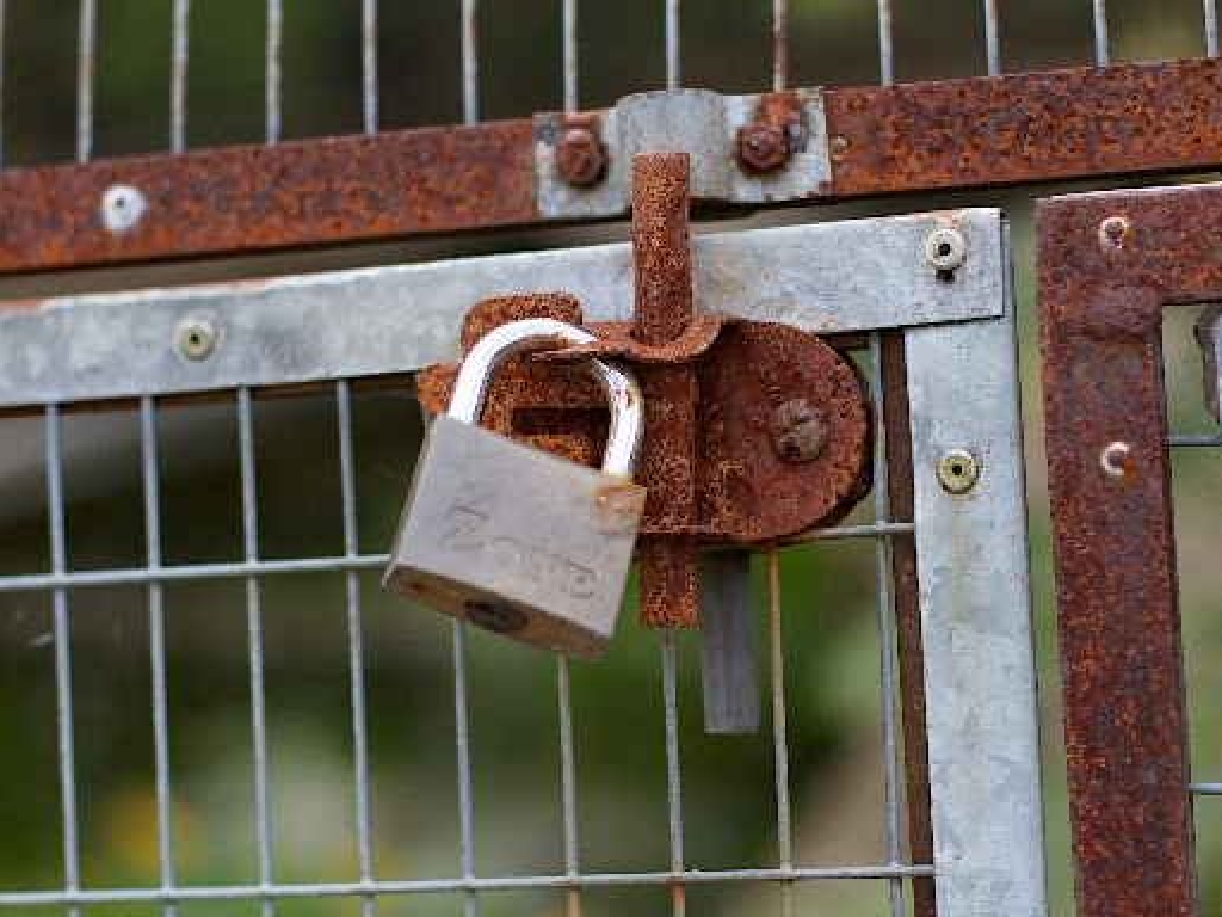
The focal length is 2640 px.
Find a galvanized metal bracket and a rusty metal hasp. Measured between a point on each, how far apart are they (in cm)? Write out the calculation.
Galvanized metal bracket: pixel (693, 137), depth ~ 65.5 cm
Rusty metal hasp: pixel (702, 407), depth ~ 63.8 cm
Gap across the image ~ 6.7 cm
Depth gap = 65.5 - 63.8 = 1.7 cm
Distance = sqrt(gap across the image**2 + depth gap**2) = sqrt(6.7**2 + 1.7**2) = 6.9 cm
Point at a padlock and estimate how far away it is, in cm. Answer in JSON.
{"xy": [523, 512], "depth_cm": 57.6}
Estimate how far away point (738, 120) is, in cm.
66.2
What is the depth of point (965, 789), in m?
0.628
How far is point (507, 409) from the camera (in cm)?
62.8
